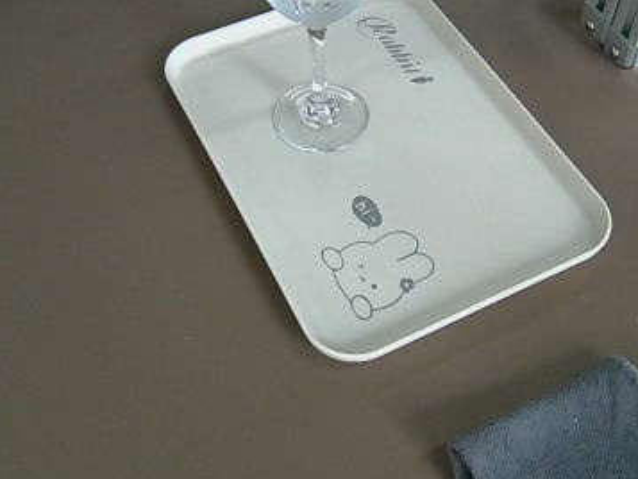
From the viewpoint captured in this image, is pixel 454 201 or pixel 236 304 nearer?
pixel 236 304

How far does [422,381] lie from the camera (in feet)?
1.607

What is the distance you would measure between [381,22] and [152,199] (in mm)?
242

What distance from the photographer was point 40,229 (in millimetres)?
566

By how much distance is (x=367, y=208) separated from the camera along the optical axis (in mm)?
565

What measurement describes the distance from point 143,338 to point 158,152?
15.1cm

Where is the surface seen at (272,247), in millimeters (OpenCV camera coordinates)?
(-31, 5, 548)

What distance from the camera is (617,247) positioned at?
1.766 feet

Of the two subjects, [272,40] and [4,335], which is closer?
[4,335]

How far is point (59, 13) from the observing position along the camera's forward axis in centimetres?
69.3

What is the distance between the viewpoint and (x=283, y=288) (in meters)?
0.519

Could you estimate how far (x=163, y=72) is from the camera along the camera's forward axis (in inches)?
25.55

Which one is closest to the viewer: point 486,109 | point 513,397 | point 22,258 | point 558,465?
point 558,465

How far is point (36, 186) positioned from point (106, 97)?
9.3 cm

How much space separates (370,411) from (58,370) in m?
0.190

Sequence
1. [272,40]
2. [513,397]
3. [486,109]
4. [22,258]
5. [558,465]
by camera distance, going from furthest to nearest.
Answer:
1. [272,40]
2. [486,109]
3. [22,258]
4. [513,397]
5. [558,465]

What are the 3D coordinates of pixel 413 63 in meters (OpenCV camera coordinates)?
(0.074, -0.137, 0.644)

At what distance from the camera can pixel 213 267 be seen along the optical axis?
1.782 ft

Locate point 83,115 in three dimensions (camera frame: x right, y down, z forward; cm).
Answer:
(-17.5, -9.2, 62.6)

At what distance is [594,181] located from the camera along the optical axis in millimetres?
571

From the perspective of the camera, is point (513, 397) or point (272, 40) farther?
point (272, 40)

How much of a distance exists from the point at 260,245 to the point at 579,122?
10.08 inches

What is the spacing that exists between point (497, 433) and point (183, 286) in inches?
8.57
